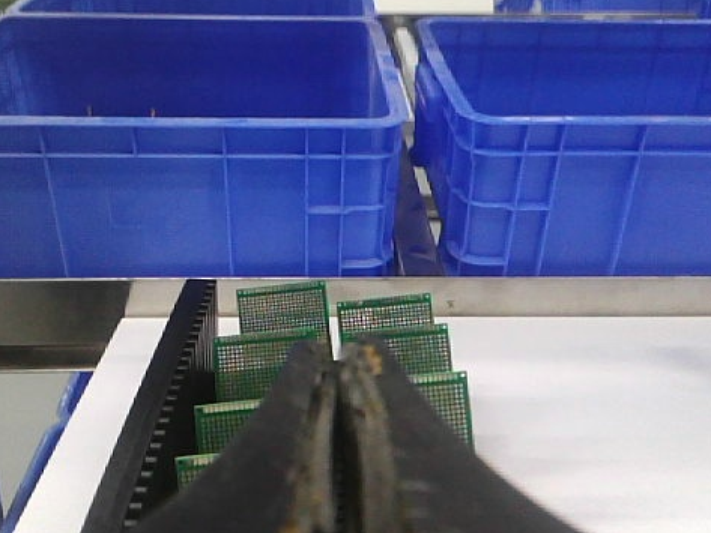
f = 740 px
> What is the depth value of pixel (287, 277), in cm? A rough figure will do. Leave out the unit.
62
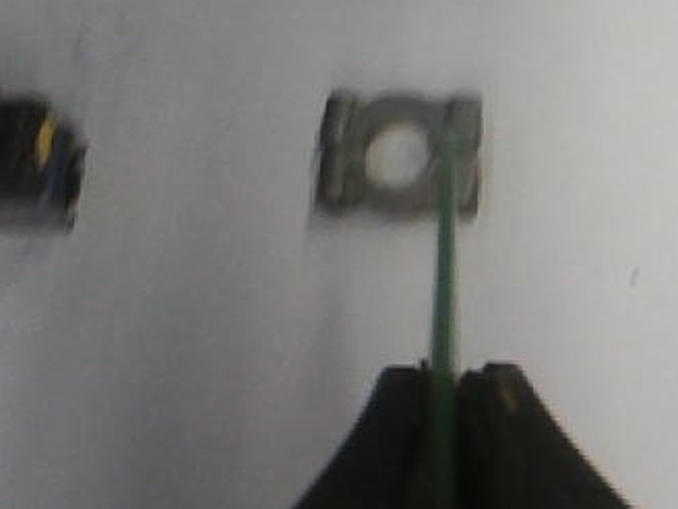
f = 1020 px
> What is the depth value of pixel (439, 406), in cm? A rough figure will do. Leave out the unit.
10
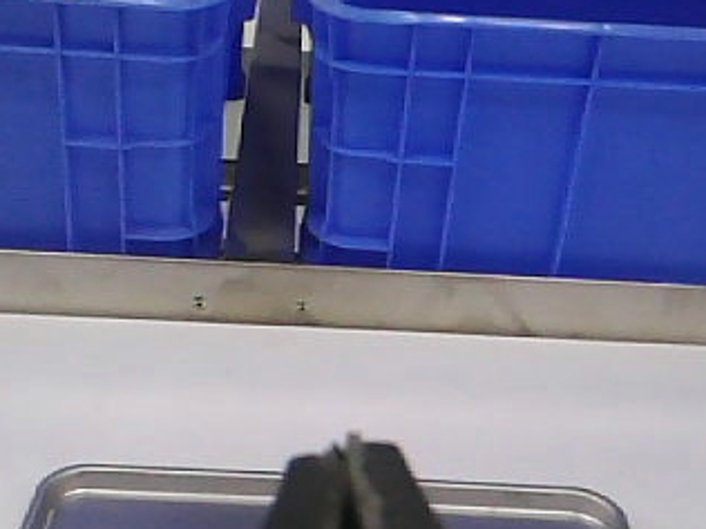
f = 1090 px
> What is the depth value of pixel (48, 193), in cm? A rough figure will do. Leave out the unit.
56
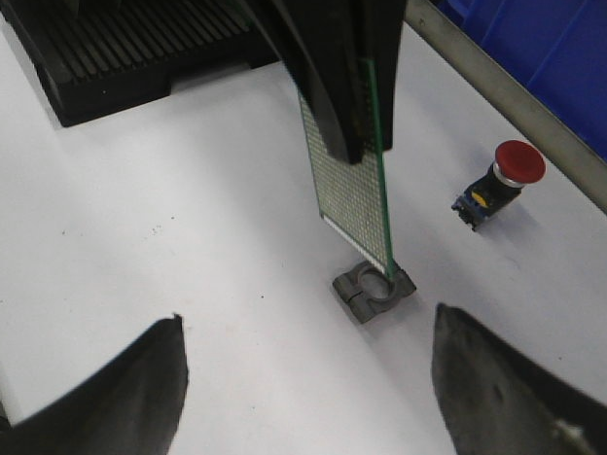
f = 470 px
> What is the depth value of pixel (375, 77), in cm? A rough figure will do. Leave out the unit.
13
